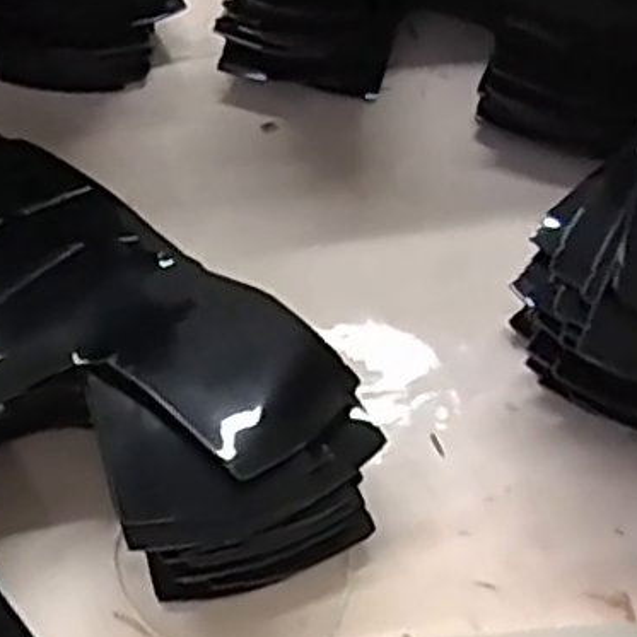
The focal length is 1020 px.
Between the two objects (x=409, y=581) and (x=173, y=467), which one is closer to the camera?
(x=173, y=467)

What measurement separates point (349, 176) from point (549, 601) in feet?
0.697

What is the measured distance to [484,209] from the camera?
1.518ft

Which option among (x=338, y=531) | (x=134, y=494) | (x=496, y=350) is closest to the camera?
(x=134, y=494)

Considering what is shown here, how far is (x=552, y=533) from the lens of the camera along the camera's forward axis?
0.387m

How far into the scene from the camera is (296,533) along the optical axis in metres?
0.354

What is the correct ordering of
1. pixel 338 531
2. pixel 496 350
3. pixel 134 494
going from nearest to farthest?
pixel 134 494 < pixel 338 531 < pixel 496 350

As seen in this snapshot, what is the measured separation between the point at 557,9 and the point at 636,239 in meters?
0.110

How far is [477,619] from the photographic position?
36.5cm

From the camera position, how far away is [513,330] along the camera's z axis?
0.431 meters

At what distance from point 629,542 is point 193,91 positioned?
0.965 ft

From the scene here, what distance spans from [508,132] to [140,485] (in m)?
0.262

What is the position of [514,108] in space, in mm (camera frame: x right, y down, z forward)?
(93, -100, 480)

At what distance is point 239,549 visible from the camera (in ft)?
1.136

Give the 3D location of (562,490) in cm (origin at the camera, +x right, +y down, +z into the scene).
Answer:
(9.5, 6.7, 39.7)

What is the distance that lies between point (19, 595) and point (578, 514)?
0.681ft

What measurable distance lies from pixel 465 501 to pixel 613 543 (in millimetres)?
58

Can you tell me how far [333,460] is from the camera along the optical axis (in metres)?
0.357

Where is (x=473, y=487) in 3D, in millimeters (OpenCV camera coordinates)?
(60, 65, 396)

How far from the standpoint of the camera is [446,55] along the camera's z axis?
0.539 meters

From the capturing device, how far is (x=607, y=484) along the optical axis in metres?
0.402

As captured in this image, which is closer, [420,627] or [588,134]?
[420,627]

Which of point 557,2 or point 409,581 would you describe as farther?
point 557,2
